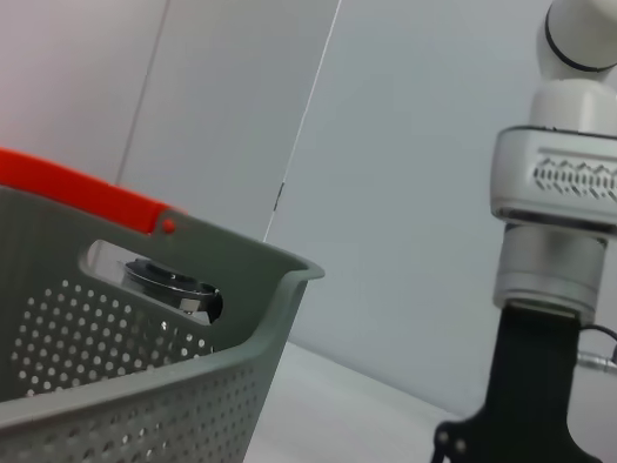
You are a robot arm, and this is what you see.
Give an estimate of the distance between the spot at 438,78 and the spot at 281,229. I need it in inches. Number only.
11.9
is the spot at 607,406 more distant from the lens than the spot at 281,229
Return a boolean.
false
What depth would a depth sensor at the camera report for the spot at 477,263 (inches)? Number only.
36.6
